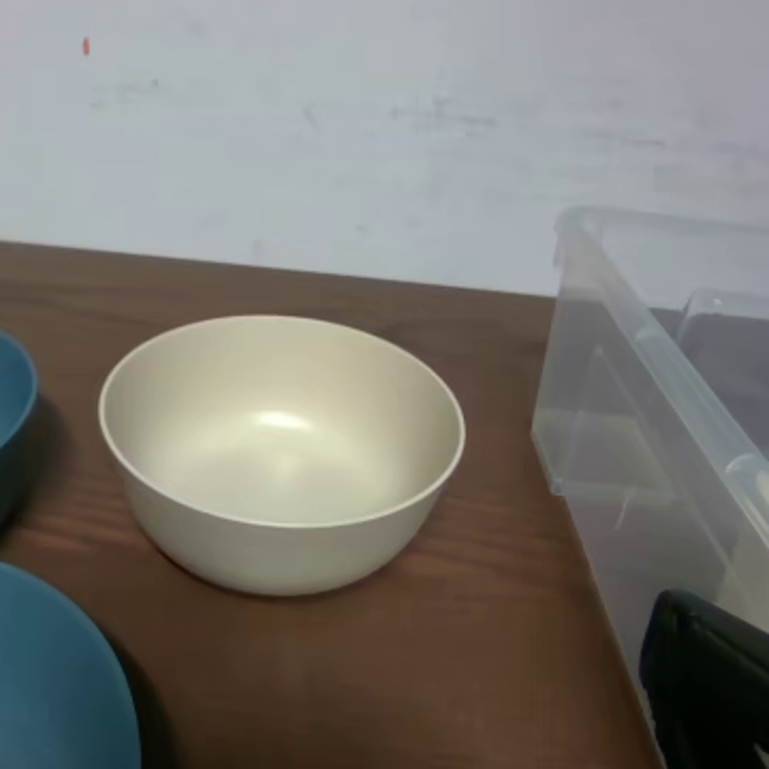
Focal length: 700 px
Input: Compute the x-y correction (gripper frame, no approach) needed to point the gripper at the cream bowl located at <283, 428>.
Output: Move the gripper 0.4 inches left and 4.7 inches down.
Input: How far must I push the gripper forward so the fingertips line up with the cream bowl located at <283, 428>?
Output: About 10.6 inches along the axis.
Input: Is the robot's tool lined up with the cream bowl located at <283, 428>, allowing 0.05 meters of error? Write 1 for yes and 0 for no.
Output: 0
